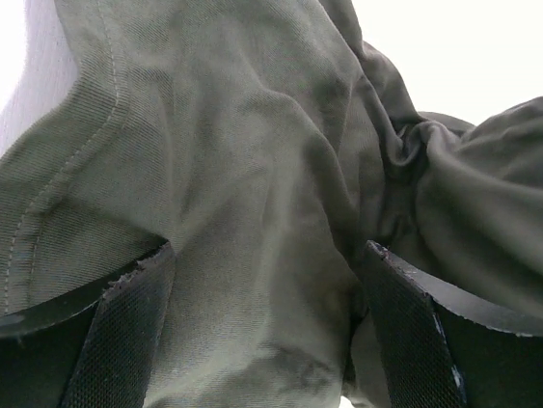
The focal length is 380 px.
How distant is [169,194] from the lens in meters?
0.142

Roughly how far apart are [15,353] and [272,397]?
15.8cm

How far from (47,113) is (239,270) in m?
0.096

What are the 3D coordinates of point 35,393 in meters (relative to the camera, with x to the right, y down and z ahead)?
(-0.041, 0.033, 0.066)

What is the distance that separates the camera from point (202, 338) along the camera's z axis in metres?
0.155

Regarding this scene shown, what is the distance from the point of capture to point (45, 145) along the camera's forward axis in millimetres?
106

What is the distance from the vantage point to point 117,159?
0.402 ft

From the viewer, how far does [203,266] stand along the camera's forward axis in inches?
6.23

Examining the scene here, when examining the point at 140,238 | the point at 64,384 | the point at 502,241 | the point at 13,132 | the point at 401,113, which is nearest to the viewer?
the point at 64,384

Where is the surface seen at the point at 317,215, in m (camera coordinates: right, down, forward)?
(0.025, 0.006, 0.210)

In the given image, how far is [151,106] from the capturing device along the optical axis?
130 mm

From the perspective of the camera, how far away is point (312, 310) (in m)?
0.213

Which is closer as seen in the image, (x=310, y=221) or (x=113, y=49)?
(x=113, y=49)

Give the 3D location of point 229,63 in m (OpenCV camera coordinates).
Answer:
(-0.018, -0.060, 0.163)

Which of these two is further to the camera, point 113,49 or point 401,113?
point 401,113

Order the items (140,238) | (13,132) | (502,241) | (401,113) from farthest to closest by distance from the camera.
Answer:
(401,113), (502,241), (140,238), (13,132)

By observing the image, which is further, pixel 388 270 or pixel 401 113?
pixel 401 113

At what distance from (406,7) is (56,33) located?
297 mm

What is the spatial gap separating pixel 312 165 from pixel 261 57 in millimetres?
59

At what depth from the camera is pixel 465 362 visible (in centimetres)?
7.4

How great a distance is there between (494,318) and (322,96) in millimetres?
152

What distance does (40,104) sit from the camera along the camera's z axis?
0.373 ft

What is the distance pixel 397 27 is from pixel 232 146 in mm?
229
